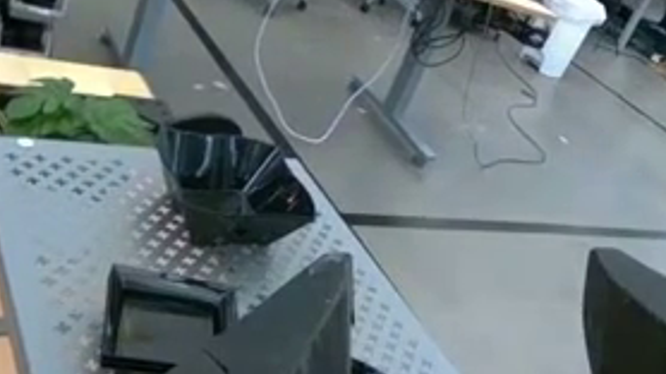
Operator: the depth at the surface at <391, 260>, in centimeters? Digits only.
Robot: 245.4
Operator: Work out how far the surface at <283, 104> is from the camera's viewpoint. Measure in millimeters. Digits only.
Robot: 3096
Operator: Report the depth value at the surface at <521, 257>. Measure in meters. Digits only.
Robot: 2.777
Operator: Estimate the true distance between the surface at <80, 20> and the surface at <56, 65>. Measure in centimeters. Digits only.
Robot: 225.0
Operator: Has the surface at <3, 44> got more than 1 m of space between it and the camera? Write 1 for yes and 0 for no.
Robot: 1
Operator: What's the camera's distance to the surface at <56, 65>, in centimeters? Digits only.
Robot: 90.2
